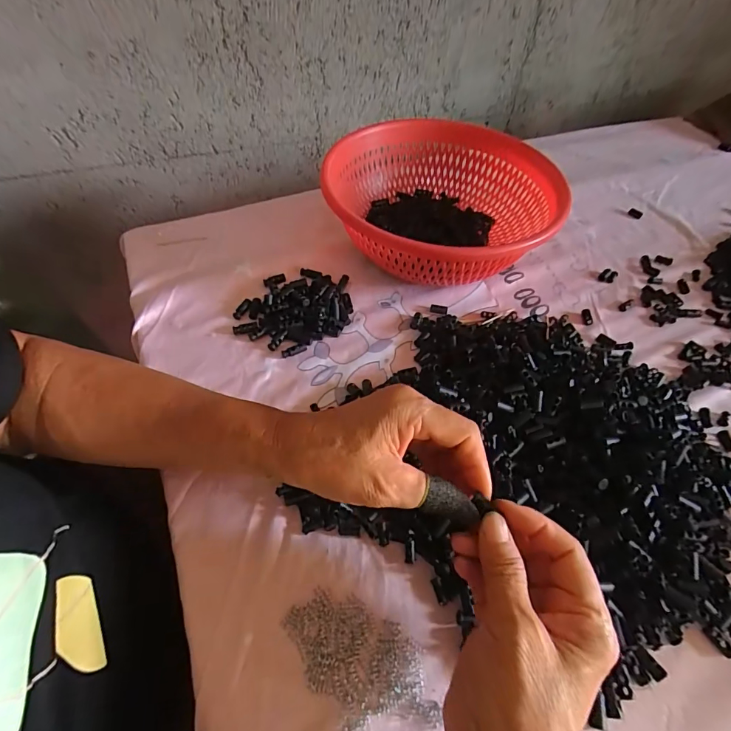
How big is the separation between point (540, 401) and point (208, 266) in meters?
0.381

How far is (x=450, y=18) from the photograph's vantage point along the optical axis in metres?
0.692

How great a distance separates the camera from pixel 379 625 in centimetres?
27.2

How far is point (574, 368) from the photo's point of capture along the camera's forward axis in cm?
37.2

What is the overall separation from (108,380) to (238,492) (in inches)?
4.88

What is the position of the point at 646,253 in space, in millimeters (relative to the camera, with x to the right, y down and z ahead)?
(353, -141, 517)

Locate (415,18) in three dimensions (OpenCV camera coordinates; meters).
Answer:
(0.082, -0.570, 0.677)

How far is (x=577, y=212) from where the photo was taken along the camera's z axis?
55.9 centimetres

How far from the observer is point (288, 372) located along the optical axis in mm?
395

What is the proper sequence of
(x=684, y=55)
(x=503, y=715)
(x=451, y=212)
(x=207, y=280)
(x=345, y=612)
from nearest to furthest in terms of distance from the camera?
1. (x=503, y=715)
2. (x=345, y=612)
3. (x=207, y=280)
4. (x=451, y=212)
5. (x=684, y=55)

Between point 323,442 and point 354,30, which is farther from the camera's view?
point 354,30

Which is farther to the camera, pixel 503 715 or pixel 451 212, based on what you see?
pixel 451 212

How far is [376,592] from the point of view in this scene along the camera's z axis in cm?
28.8

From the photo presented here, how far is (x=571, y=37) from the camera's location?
2.643 feet

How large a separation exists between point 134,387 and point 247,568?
15.0 cm

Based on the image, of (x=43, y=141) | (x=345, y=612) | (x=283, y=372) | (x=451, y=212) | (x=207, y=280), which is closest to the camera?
(x=345, y=612)

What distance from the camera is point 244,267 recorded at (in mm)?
468

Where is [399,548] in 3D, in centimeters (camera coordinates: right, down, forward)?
(2.5, 13.5, 30.4)

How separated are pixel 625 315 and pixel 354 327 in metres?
0.303

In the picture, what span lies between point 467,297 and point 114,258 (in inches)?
26.85

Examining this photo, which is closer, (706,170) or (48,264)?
(706,170)

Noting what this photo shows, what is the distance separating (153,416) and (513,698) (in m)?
0.251

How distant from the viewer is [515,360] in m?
0.372
